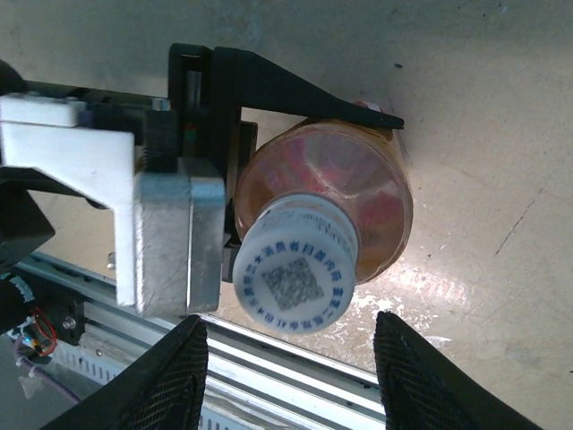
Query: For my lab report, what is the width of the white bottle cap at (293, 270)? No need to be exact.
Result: 0.03 metres
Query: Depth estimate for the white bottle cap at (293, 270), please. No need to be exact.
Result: 0.08 metres
